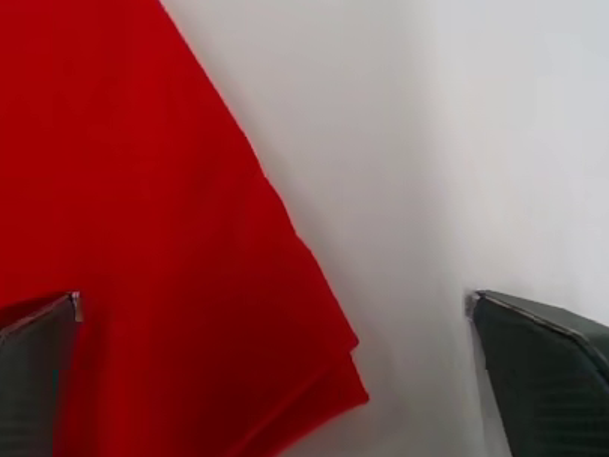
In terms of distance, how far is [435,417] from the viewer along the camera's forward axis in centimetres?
9.8

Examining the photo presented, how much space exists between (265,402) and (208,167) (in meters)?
0.044

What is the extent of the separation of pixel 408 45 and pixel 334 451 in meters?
0.077

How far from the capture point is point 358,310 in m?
0.104

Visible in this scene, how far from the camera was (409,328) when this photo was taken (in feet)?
0.336

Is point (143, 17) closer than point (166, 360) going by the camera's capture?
No

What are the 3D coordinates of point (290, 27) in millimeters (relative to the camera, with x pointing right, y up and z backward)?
(-3, 41, -121)

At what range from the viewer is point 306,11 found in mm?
122

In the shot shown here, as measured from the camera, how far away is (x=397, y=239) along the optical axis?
0.352ft

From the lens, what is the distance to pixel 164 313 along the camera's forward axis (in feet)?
0.321

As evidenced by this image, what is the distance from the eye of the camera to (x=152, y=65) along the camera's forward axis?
0.121 meters

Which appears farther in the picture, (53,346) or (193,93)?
(193,93)

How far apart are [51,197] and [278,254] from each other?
0.146 ft

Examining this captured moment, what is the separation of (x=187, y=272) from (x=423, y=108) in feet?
0.176

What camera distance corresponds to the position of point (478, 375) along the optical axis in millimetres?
100

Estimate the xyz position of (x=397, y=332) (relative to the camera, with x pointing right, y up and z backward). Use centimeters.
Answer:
(1.6, -1.8, -10.2)

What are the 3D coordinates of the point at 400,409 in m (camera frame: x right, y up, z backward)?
(0.016, -0.030, -0.098)

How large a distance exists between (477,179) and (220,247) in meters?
0.048

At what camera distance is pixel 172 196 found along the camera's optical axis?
4.18 inches

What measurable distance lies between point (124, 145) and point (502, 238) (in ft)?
0.234
